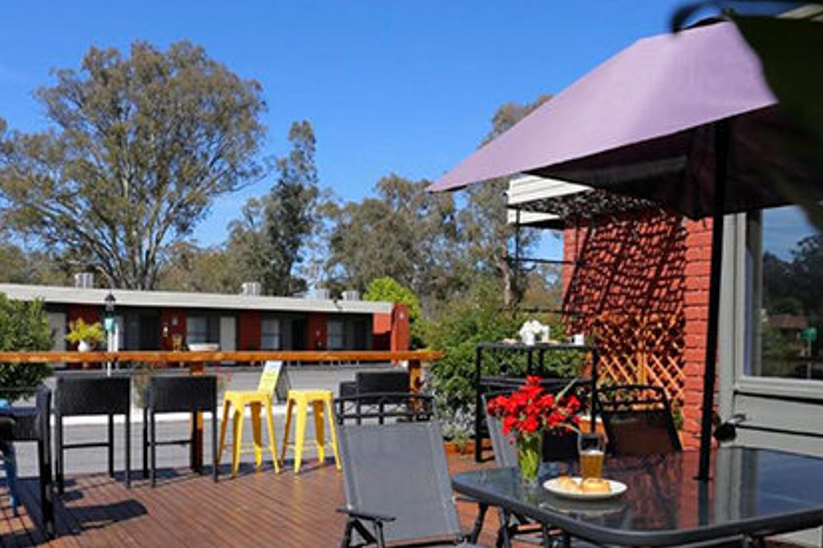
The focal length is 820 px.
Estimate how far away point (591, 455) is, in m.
3.105
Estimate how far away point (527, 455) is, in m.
3.309
